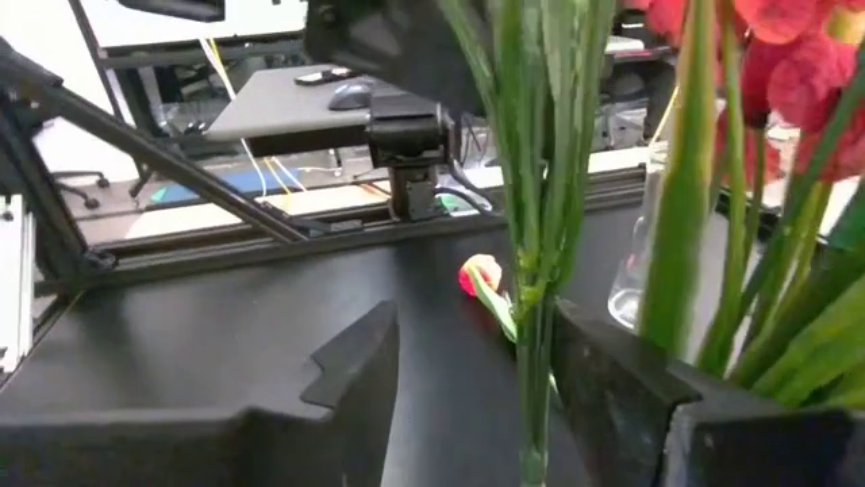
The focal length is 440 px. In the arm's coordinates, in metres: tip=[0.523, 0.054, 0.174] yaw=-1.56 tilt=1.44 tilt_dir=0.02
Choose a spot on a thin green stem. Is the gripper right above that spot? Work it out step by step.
Thin green stem: at (533, 292)
Going straight down, the gripper lands: below the picture
Offset right in the picture ≈ 0.011 m
Offset up in the picture ≈ -0.006 m (measured parallel to the ground, though from here the point appears above the landing spot)
Picture right, in the arm's axes = (cos(yaw), sin(yaw)) = (cos(-1.56), sin(-1.56)) = (0.011, -1.000)
Picture up, in the arm's axes = (-sin(yaw), cos(yaw)) = (1.000, 0.011)
Move = offset right × picture right + offset up × picture up = 0.011 × (0.011, -1.000) + (-0.006) × (1.000, 0.011) = (-0.006, -0.011) m
New position = tip + move = (0.523, 0.054) + (-0.006, -0.011) = (0.517, 0.043) m
Distance to move = √((-0.006)² + (-0.011)²) = 0.013 m
Lined up (within 0.02 m)? 0.013 < 0.02, so yes
